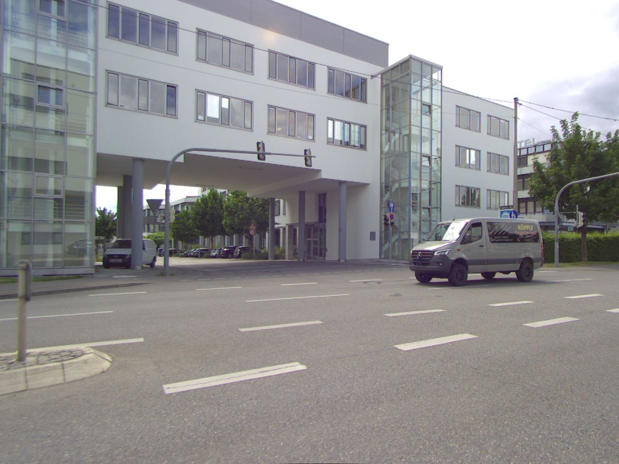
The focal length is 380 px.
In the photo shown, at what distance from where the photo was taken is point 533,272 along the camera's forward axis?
15.2 metres

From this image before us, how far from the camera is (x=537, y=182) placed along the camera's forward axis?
28.0 metres

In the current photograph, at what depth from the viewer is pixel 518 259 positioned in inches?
581

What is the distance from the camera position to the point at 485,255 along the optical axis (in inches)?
549

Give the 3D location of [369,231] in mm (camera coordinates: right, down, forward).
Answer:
(4765, -77, 30089)

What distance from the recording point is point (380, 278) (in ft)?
45.3

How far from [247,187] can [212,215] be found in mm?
18462

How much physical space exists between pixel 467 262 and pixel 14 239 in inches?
795

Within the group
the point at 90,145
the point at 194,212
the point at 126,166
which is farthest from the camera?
the point at 194,212

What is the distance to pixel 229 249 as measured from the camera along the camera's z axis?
49923mm

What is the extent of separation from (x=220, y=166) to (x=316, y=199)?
1155cm

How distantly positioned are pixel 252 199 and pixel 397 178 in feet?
70.9

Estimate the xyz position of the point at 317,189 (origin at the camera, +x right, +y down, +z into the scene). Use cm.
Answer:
(77, -407, 3792)

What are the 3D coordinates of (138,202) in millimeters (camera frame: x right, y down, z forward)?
(-9944, -1644, 22590)

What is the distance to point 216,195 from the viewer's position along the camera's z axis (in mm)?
58401

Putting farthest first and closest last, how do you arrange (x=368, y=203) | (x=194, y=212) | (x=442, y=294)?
(x=194, y=212) → (x=368, y=203) → (x=442, y=294)

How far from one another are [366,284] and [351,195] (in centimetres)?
2109

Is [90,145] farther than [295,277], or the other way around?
[90,145]

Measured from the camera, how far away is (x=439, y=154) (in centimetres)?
3475

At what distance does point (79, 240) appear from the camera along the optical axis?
19.1 m

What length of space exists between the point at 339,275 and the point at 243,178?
2219 centimetres

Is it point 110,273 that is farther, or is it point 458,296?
point 110,273

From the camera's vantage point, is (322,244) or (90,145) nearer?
(90,145)
